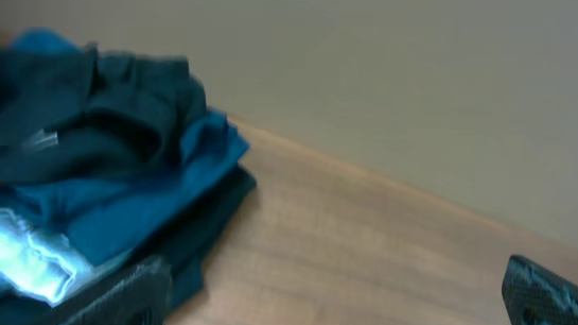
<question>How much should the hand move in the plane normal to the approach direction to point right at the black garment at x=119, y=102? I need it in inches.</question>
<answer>In the tool frame, pointing the fingers straight at the black garment at x=119, y=102 calls for a shift of 7.6 inches to the left and 0.9 inches down.</answer>
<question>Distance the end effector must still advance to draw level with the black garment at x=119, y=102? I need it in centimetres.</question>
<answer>Approx. 21.5 centimetres.</answer>
